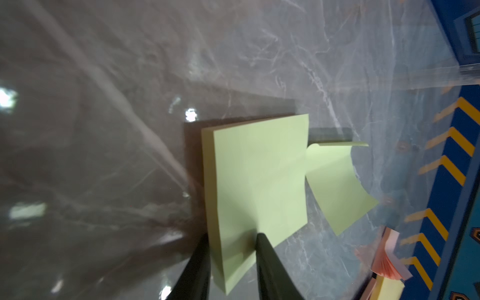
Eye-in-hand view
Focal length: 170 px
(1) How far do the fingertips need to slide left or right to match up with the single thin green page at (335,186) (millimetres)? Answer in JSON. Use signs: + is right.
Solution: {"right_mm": 86}
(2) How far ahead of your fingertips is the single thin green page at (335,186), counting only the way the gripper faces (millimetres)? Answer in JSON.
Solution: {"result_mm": 52}
